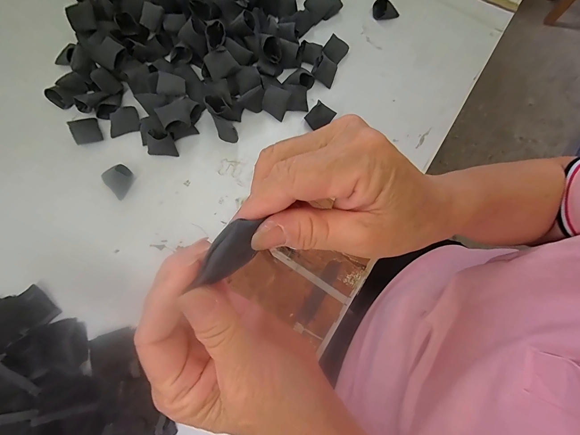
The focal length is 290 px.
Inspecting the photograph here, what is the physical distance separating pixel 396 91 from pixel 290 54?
0.175m

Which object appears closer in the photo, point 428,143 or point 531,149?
point 428,143

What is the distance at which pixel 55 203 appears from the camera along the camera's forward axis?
0.384 m

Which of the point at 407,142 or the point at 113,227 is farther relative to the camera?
the point at 407,142

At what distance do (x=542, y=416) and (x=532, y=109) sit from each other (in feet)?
5.316

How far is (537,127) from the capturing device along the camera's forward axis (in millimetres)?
1298

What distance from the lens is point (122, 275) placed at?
365 millimetres

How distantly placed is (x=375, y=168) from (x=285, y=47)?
39.2 centimetres

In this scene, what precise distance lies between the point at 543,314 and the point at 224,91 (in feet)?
1.374

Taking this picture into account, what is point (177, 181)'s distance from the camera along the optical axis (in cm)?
40.0

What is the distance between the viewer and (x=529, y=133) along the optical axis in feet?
4.242

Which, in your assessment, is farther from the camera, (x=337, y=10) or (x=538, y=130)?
(x=538, y=130)

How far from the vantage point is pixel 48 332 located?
331mm

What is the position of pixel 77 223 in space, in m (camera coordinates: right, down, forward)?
(-0.281, 0.008, 0.379)

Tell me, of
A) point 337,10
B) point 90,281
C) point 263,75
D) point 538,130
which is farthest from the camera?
point 538,130

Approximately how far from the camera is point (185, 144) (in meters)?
0.420

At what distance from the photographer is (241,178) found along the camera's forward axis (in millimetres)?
407

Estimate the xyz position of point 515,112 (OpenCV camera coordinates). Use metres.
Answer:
(1.038, -0.485, 1.315)

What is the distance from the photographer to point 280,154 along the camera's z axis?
13.3 centimetres

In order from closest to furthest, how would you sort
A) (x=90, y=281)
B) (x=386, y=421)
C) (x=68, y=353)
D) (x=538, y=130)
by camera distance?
(x=386, y=421)
(x=68, y=353)
(x=90, y=281)
(x=538, y=130)

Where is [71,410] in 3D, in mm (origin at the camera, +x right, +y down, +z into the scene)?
(-225, 199, 295)

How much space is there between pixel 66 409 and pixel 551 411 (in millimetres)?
414

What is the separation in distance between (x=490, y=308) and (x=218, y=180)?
1.121 feet
